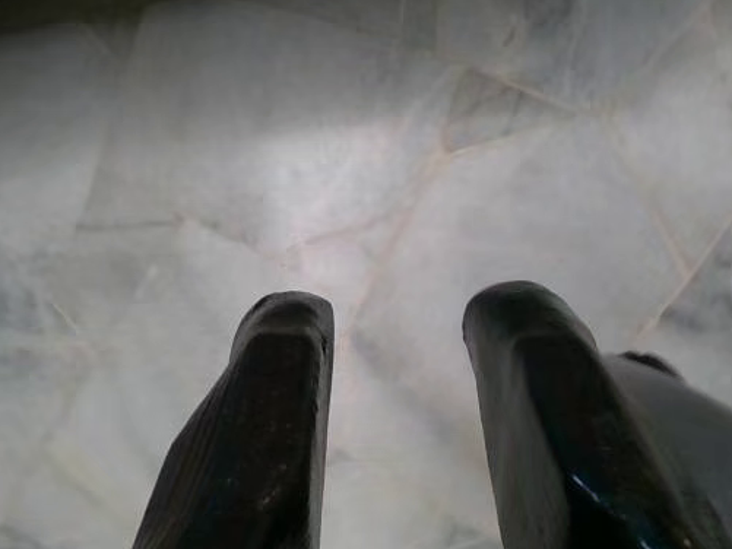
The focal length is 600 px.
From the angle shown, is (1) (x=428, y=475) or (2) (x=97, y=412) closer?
(1) (x=428, y=475)

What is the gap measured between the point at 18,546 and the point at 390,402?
56.6cm

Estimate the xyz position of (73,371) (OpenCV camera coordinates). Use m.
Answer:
(-0.374, 0.125, 0.754)

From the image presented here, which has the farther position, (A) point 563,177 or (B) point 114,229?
(B) point 114,229

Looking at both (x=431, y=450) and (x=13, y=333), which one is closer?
(x=431, y=450)

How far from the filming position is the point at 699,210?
60.8 cm

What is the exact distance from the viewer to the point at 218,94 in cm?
72.0

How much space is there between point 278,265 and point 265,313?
0.614 m

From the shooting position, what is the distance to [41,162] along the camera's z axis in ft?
2.600

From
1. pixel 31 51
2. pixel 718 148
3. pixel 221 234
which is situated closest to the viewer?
pixel 718 148

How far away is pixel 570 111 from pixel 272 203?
0.346m

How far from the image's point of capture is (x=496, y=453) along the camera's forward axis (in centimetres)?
8.6

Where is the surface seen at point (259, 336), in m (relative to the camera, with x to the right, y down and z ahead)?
(-0.014, 0.008, 0.077)

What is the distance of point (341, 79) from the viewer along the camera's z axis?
0.683m

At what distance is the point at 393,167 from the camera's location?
668 mm

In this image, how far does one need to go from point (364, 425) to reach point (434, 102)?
1.214 feet

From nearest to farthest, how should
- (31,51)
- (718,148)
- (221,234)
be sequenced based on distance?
(718,148) < (221,234) < (31,51)

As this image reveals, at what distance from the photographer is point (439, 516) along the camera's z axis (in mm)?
655

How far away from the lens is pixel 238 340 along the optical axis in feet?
0.269

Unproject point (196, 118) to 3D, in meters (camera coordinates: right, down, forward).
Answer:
(-0.207, -0.191, 0.726)

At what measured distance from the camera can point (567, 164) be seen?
2.076ft

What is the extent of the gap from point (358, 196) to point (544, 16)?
278 millimetres

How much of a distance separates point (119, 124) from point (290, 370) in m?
0.785
